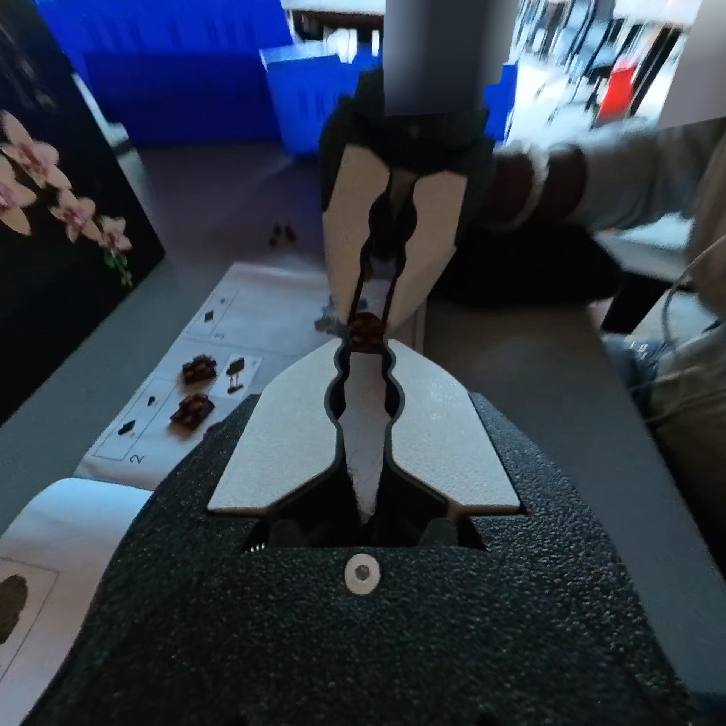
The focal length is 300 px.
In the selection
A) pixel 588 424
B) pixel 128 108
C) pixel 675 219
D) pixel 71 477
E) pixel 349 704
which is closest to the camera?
pixel 349 704

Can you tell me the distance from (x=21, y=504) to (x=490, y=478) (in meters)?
0.218

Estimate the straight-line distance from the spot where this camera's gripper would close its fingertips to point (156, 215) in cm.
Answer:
32.8

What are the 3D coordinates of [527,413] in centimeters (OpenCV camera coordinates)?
(10.2, 3.1, 18.9)

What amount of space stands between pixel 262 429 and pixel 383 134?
0.531ft

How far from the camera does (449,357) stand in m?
0.215

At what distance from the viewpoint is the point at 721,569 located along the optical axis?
20.7cm

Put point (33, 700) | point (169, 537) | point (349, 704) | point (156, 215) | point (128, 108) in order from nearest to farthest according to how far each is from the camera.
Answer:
point (349, 704), point (169, 537), point (33, 700), point (156, 215), point (128, 108)

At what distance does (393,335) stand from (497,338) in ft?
0.258

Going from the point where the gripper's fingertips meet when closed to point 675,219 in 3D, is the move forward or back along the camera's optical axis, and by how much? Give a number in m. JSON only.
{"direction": "forward", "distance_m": 0.385}

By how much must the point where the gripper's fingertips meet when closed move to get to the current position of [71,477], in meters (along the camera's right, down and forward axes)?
(-0.151, 0.068, 0.013)

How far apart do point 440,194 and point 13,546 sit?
0.259 meters

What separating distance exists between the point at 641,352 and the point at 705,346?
0.063m

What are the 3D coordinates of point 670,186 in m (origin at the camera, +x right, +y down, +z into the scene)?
(0.260, -0.150, 0.258)

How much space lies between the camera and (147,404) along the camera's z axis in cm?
18.5

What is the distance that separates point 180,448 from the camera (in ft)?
0.553

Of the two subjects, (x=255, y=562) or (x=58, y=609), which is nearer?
(x=255, y=562)

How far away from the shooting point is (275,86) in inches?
14.20

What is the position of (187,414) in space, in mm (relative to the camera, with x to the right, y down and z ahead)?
(-103, 31, 179)

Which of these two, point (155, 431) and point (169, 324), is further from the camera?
point (169, 324)

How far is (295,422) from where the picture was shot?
8.5 centimetres

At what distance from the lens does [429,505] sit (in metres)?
0.066

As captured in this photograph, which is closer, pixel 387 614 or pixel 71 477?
pixel 387 614

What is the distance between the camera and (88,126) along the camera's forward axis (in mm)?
200

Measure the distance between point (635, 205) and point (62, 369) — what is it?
469mm

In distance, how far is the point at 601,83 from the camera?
104.65 inches

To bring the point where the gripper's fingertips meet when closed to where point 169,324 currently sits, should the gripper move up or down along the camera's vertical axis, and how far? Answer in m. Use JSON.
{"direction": "up", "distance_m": 0.020}
